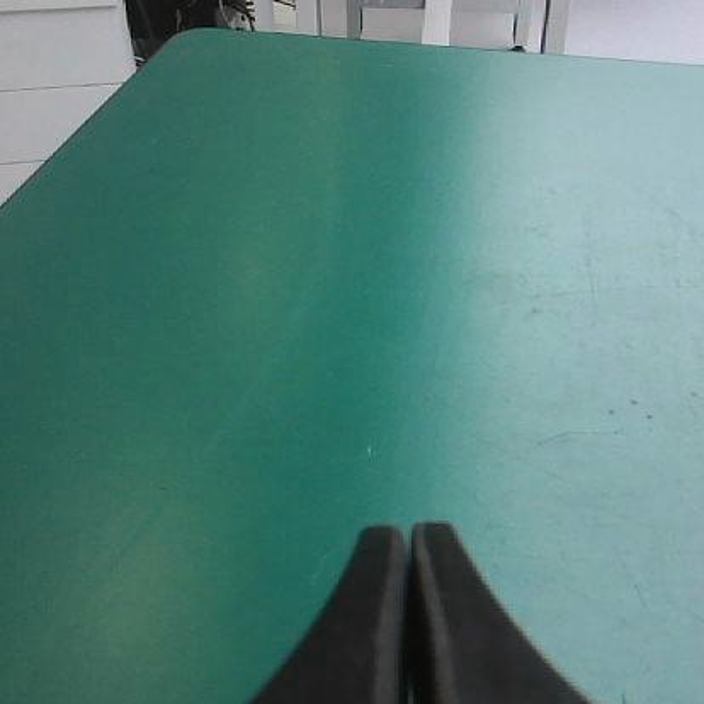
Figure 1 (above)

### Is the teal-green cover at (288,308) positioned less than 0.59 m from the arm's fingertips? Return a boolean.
True

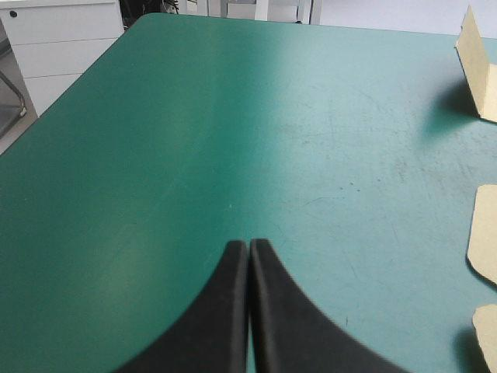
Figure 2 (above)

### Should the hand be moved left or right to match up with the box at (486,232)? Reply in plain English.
From what I can see, right.

